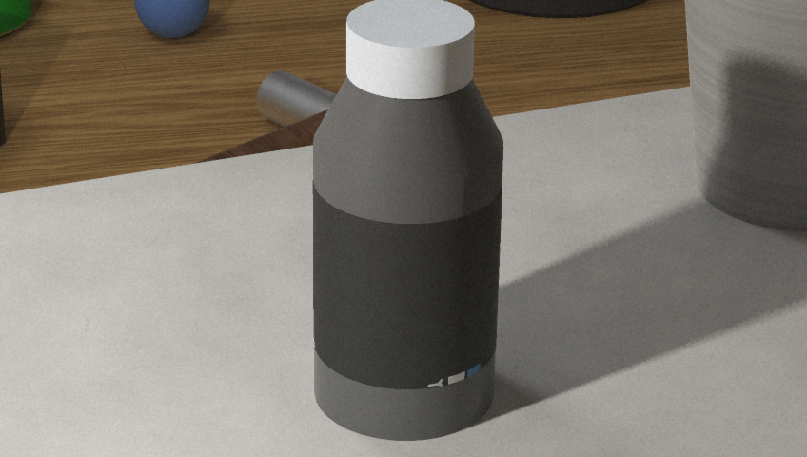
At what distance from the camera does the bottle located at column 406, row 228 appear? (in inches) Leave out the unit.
21.4
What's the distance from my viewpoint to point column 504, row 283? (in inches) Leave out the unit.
25.2
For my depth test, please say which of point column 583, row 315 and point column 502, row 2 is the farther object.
point column 502, row 2
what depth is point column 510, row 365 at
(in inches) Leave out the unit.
23.8
